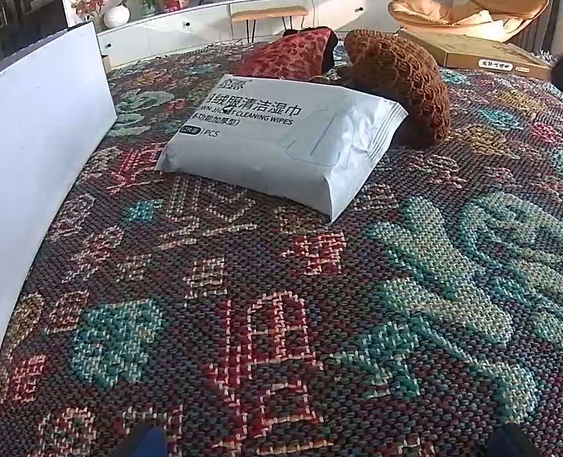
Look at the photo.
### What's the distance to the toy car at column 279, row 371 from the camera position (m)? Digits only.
Not found.

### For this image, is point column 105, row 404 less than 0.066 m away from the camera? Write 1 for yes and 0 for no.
0

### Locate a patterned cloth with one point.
column 381, row 326

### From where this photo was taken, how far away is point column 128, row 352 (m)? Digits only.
0.135

